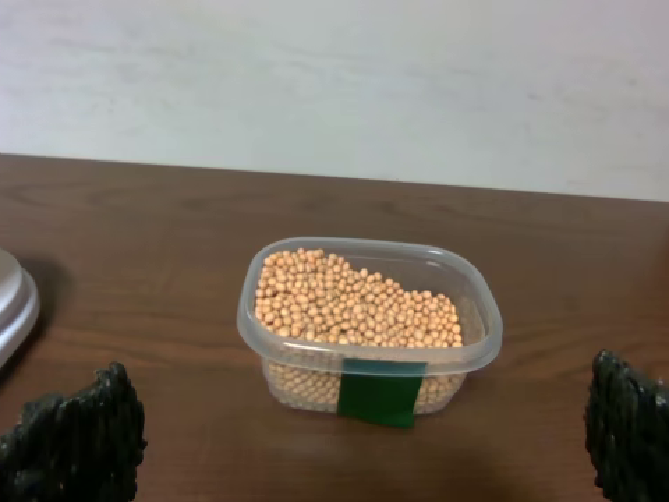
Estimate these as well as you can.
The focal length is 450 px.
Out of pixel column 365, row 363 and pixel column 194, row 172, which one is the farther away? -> pixel column 194, row 172
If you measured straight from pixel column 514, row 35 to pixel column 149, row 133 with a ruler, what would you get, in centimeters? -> 47.1 cm
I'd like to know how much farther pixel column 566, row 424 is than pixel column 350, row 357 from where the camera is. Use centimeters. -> 5.7 cm
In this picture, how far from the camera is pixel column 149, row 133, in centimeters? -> 58.3 cm
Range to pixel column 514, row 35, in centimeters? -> 53.7 cm
